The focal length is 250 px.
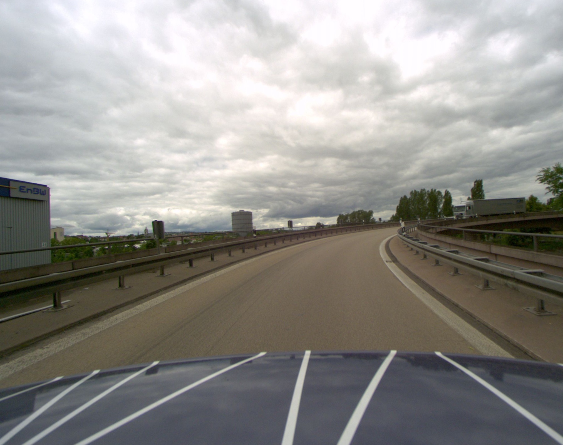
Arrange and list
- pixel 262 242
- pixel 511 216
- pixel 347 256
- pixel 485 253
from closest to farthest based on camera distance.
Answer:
pixel 485 253, pixel 347 256, pixel 262 242, pixel 511 216

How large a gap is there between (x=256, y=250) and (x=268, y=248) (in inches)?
70.0

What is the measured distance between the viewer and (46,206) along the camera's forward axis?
3526 cm

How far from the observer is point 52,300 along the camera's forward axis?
440 centimetres

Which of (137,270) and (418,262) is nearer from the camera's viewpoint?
(137,270)

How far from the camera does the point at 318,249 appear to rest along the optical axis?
14.1 metres

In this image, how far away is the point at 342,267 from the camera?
8657mm

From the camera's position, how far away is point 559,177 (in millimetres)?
5889

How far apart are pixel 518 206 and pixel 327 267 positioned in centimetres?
5794

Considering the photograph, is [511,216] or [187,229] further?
[511,216]

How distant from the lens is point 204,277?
7747mm

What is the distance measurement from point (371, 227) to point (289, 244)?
23.7 meters

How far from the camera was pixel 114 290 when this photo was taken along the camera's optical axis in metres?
6.61

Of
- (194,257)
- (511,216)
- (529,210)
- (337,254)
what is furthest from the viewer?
(529,210)

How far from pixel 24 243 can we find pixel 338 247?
3719 cm

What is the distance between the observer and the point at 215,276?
26.4 feet

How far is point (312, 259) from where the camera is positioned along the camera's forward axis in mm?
10959

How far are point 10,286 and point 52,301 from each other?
4.37 ft

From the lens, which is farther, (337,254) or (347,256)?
(337,254)

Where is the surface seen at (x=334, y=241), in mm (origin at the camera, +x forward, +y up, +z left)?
(18427, -1430, -4020)

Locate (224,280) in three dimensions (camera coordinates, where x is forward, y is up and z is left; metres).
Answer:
(7.54, -1.67, 1.60)

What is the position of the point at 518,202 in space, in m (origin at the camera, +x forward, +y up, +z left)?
(44.87, 3.96, -46.75)

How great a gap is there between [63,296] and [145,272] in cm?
179
